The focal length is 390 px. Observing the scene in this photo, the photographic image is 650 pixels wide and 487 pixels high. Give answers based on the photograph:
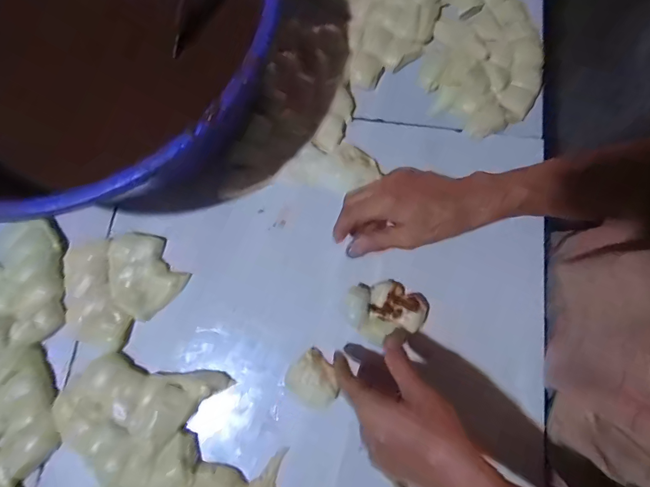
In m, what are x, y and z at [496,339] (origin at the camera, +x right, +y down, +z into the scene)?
(0.196, 0.109, 0.434)

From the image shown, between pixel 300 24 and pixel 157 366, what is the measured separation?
0.439m

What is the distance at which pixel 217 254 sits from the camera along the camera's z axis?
1.499ft

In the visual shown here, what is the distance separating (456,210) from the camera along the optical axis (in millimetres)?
335

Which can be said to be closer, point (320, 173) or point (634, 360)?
point (634, 360)

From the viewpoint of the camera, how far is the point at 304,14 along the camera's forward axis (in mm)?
487

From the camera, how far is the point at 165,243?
1.505ft

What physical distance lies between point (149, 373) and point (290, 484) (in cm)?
18.2

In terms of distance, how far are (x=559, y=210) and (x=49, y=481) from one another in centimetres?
57.2

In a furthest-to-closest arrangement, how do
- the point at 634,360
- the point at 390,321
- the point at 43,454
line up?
1. the point at 43,454
2. the point at 390,321
3. the point at 634,360

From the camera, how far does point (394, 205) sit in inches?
13.61

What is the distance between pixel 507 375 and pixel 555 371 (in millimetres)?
61

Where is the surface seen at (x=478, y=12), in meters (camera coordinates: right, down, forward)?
(0.198, -0.298, 0.461)

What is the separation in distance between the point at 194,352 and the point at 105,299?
115 mm

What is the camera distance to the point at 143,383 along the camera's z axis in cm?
42.6

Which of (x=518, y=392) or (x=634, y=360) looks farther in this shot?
(x=518, y=392)

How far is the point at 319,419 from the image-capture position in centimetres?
41.9

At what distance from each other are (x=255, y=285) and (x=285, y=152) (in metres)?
0.158

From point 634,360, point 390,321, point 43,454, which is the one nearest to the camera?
point 634,360

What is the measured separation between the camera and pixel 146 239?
0.458m

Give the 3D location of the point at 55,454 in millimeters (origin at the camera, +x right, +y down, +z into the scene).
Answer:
(-276, 216, 443)

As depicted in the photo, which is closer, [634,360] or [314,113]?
[634,360]

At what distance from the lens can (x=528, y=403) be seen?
40.7 cm
